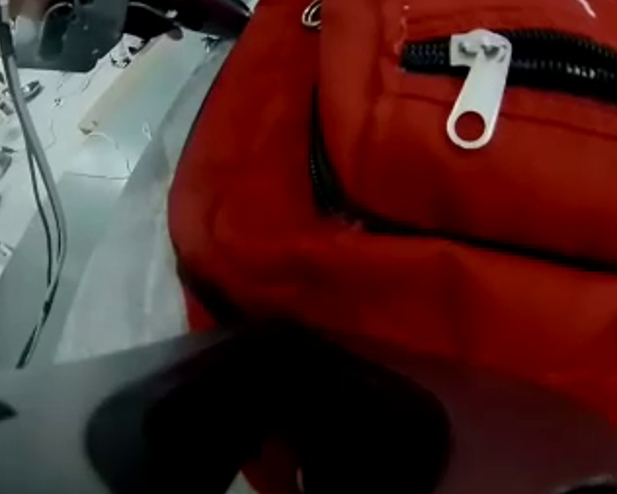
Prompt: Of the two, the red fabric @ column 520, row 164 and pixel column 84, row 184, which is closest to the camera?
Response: the red fabric @ column 520, row 164

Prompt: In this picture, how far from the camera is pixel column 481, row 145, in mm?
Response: about 78 mm

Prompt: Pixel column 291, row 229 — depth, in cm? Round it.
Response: about 11 cm

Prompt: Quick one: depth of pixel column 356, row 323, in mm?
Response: about 95 mm

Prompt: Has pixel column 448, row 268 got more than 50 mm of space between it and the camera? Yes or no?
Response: yes

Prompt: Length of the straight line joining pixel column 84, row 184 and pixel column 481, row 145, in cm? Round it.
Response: about 178 cm

